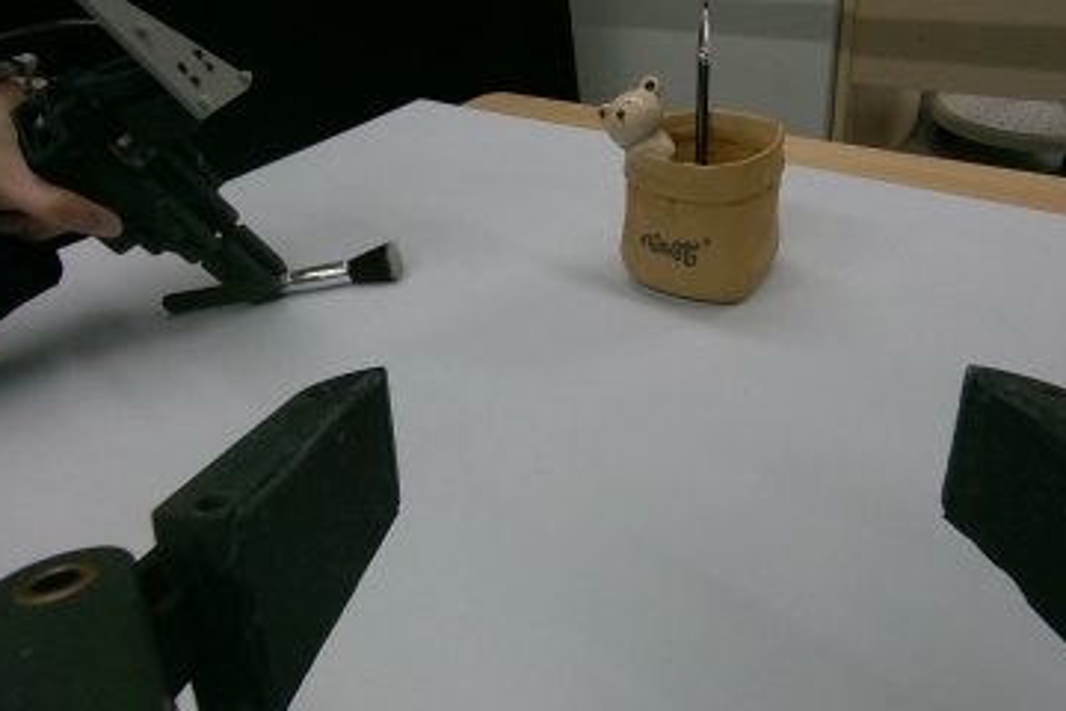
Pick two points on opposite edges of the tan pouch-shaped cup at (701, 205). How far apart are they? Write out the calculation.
Actual size: about 7.4 cm
Opposite edges: (627, 202), (778, 209)
Size in pixels = sqrt((778 - 627)^2 + (209 - 202)^2) = 151 px
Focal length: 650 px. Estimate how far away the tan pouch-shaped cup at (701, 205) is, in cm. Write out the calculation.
Distance = focal length * actual size / size in pixels = 650 * 7.4 / 151 = 31.9 cm
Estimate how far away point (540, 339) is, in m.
0.330
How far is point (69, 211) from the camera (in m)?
0.309
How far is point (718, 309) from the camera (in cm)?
33.3
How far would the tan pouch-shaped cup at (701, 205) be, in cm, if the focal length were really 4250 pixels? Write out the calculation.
Distance = focal length * actual size / size in pixels = 4250 * 7.4 / 151 = 208.3 cm
